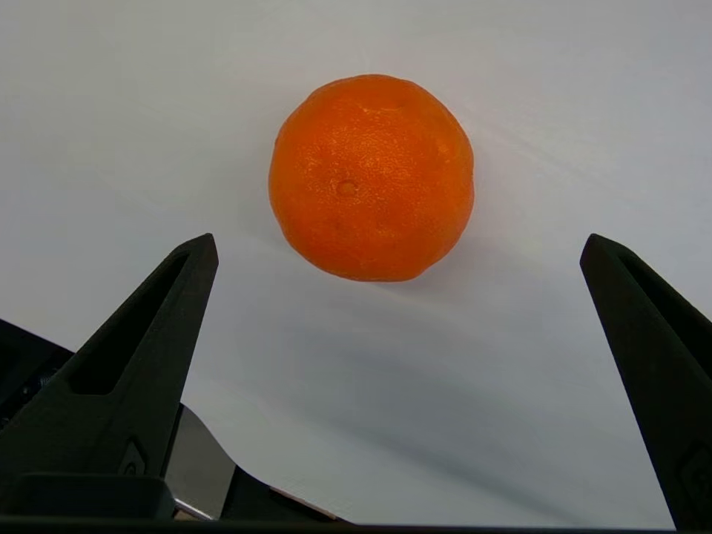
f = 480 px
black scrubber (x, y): No black scrubber in view
additional distance the point at (377, 331) beyond the orange @ (371, 177): 10.5 centimetres
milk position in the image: Not in the image
